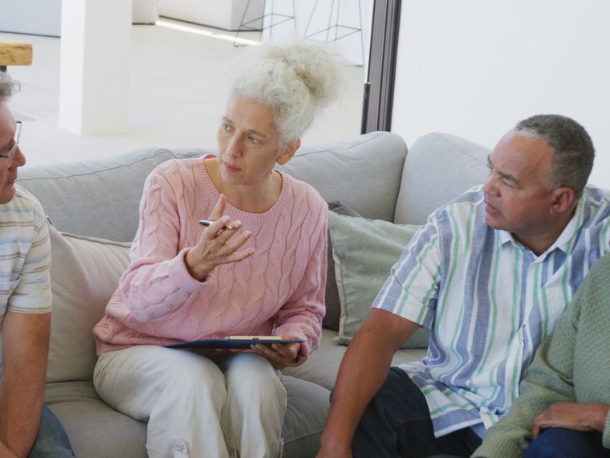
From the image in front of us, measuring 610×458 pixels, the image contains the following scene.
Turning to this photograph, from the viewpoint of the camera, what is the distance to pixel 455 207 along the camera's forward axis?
2.29 meters

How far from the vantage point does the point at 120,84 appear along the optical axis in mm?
6630

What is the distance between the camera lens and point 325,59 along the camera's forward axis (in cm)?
241

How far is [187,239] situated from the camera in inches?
90.4

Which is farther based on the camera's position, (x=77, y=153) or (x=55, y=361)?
(x=77, y=153)

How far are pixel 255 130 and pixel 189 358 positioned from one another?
0.54 metres

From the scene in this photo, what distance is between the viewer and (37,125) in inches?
264

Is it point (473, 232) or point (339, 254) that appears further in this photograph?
point (339, 254)

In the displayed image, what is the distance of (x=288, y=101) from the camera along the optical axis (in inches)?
90.6

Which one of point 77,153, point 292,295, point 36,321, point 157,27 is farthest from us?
point 157,27

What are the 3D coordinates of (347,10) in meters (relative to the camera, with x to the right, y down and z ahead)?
(0.40, -2.08, 9.48)

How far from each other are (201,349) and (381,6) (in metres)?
3.26

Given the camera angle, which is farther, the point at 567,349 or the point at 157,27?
the point at 157,27

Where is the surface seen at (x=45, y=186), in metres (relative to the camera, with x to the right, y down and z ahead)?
(-0.68, -0.11, 2.59)

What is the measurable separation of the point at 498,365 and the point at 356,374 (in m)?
0.33

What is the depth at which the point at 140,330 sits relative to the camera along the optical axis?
2.30 meters

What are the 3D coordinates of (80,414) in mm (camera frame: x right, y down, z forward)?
(-507, 418, 2239)

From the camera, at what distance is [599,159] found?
4.33 metres

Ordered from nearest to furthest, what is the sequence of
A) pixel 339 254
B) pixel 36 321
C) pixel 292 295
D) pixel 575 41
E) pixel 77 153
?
pixel 36 321 < pixel 292 295 < pixel 339 254 < pixel 575 41 < pixel 77 153

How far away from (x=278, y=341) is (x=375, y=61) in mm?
3284

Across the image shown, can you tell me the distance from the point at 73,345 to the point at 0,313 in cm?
40

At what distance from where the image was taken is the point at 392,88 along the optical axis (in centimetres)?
519

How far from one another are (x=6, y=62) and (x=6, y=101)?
288cm
